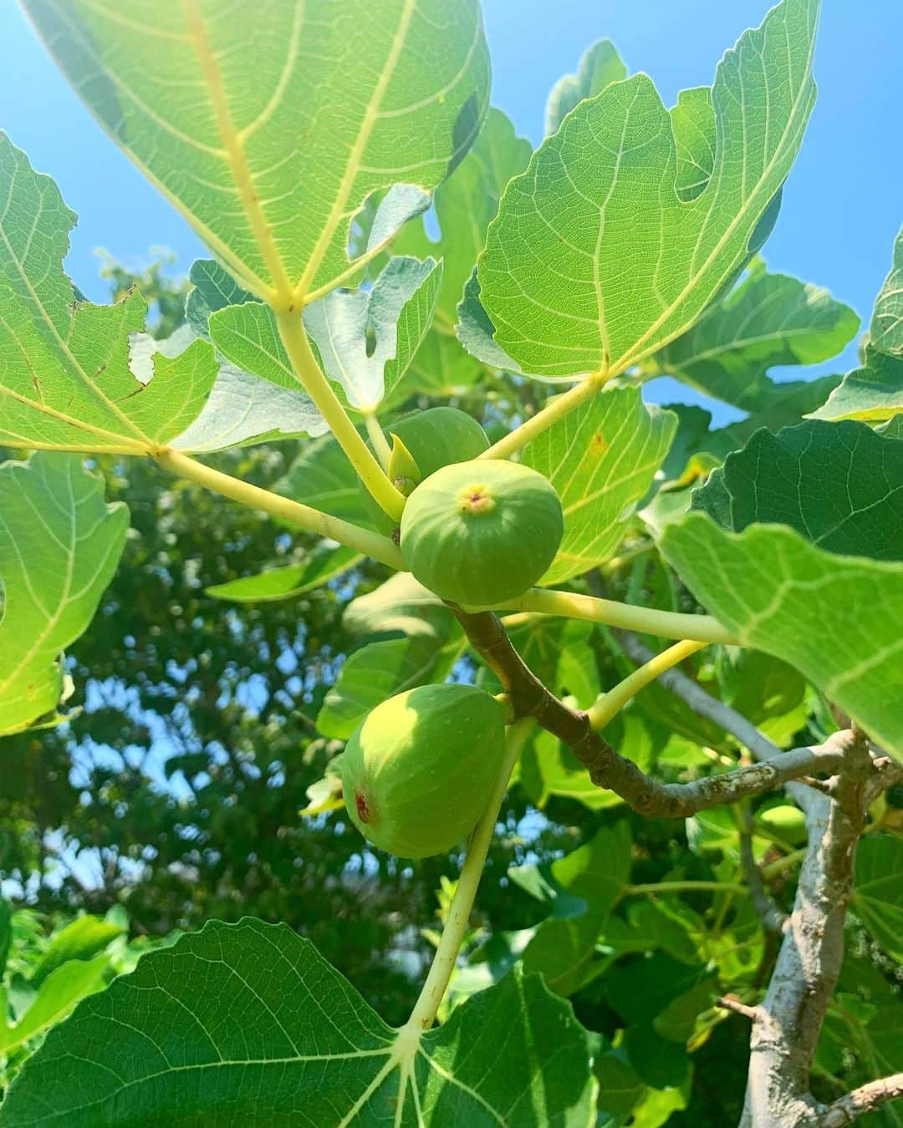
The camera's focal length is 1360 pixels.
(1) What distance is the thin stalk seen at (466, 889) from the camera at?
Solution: 335 mm
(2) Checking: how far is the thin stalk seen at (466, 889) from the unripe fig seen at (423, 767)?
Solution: 35 mm
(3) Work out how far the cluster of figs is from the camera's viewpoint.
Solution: 300 mm
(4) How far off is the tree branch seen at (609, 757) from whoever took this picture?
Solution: 350 mm
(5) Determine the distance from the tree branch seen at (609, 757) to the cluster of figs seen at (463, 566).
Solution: 80 mm
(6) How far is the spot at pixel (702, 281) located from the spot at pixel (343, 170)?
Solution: 96 mm
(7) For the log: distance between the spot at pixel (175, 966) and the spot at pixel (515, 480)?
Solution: 146 mm
